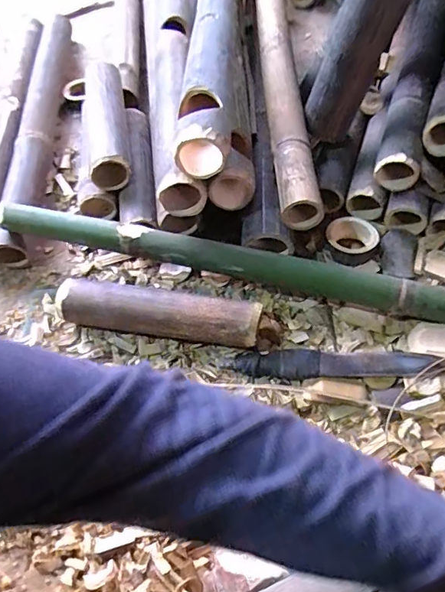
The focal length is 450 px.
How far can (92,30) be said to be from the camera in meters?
1.032

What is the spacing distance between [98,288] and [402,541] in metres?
0.451

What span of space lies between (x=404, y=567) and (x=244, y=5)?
0.969 m

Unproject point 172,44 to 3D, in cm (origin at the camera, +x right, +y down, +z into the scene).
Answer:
(-8.1, -41.3, 74.7)

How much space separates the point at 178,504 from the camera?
22.8cm

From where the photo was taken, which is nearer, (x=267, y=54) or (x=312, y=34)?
(x=267, y=54)

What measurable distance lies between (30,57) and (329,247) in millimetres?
701

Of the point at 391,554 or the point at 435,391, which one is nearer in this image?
the point at 391,554

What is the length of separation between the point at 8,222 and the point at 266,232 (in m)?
0.349

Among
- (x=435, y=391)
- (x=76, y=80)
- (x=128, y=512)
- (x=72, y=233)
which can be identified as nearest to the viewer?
(x=128, y=512)

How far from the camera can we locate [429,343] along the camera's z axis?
0.555 metres

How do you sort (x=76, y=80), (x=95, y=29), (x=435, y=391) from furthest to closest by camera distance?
(x=95, y=29), (x=76, y=80), (x=435, y=391)

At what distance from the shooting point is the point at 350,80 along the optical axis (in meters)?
0.607

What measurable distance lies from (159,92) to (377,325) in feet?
1.629

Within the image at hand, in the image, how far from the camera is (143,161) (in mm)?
691

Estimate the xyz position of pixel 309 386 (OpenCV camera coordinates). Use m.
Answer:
(0.106, 0.110, 0.547)

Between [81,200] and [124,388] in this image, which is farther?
[81,200]

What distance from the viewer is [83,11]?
1.065 m

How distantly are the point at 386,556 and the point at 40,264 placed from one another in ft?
1.988

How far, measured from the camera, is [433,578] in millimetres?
227

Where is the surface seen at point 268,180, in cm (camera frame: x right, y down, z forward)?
(6.5, -16.4, 64.1)

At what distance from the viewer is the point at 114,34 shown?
1.014m

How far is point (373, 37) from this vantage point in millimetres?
565
